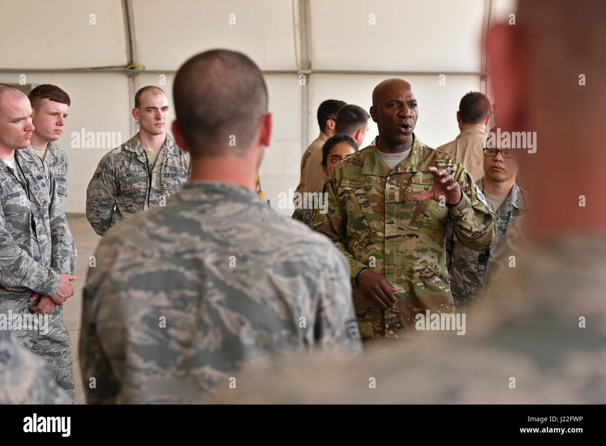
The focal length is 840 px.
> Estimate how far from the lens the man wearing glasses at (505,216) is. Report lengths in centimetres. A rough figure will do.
305 cm
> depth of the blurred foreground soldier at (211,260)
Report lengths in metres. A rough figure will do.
1.76 m
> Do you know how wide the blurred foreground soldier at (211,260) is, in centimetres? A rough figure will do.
53 cm
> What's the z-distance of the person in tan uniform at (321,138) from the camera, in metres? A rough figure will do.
4.11 m
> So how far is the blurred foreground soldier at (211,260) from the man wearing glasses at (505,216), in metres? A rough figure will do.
1.59 m
